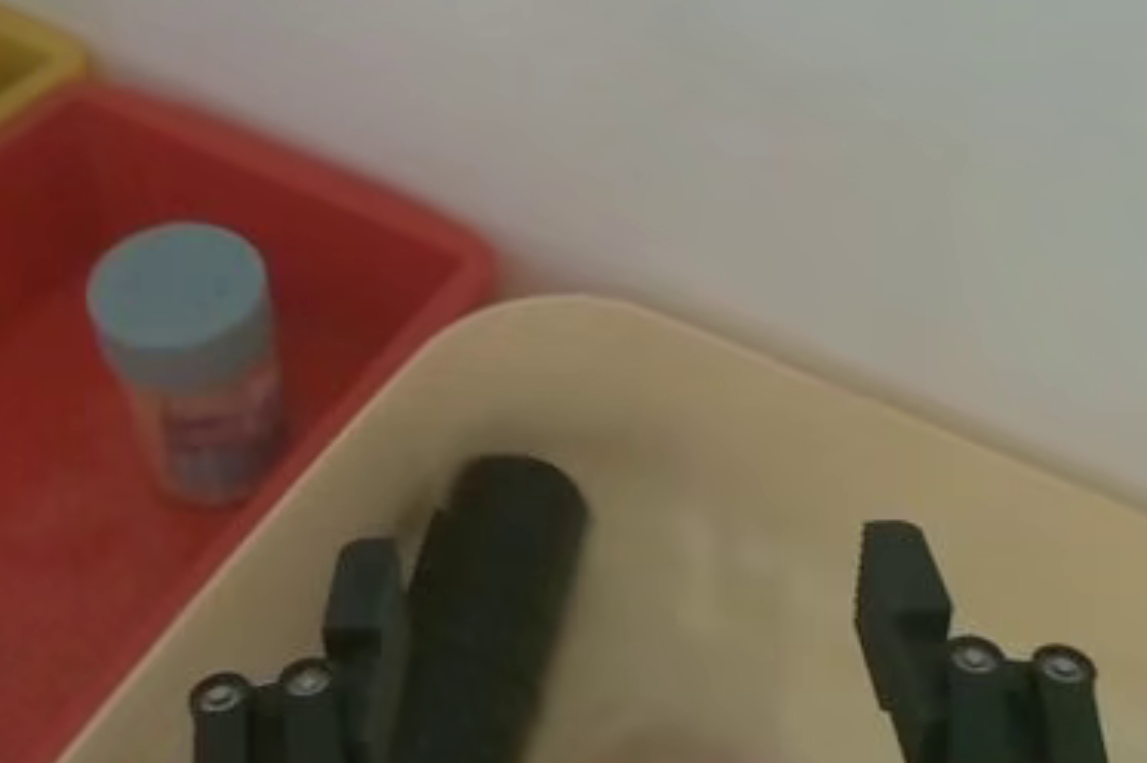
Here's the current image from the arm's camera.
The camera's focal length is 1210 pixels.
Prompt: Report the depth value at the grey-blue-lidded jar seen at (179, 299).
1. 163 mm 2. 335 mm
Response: 2

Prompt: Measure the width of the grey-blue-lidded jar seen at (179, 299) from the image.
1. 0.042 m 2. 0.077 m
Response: 1

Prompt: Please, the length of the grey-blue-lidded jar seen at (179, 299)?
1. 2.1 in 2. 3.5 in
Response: 2

